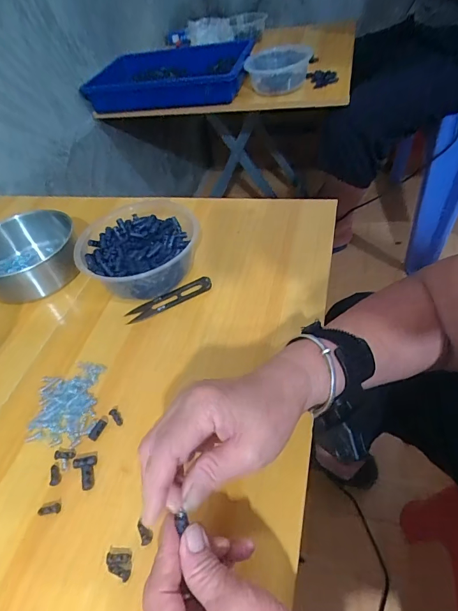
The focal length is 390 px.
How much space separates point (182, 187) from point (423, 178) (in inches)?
24.06

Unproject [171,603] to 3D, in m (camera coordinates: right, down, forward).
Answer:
(-0.030, 0.155, 0.201)

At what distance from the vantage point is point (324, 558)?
637mm

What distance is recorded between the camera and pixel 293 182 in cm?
117.4

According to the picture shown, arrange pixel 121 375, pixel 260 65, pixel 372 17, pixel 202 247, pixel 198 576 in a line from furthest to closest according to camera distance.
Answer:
pixel 372 17 > pixel 260 65 > pixel 202 247 > pixel 121 375 > pixel 198 576

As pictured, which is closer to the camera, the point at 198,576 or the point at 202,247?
the point at 198,576

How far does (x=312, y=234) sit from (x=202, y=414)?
12.29 inches

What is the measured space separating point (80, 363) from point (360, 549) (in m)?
0.562

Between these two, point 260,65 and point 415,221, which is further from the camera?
point 415,221

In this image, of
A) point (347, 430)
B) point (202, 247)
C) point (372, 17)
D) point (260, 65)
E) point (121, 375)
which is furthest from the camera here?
point (372, 17)

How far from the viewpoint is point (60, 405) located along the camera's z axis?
14.02 inches

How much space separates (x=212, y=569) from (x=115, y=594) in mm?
93

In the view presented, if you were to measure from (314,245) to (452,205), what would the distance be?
1.959 feet

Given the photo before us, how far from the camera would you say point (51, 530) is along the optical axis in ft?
0.947

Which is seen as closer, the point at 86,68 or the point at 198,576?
the point at 198,576

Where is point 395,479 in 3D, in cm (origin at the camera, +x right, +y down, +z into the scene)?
(29.4, 30.7, 68.4)

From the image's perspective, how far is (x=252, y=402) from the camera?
0.781 feet

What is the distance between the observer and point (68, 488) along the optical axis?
1.008 feet

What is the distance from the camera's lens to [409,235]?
3.396ft

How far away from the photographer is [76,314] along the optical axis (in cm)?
44.6

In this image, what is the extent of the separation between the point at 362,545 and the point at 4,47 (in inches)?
39.00

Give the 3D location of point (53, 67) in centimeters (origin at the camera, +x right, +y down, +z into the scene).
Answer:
(-31.4, -42.5, 69.0)

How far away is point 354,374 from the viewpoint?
28.8 centimetres
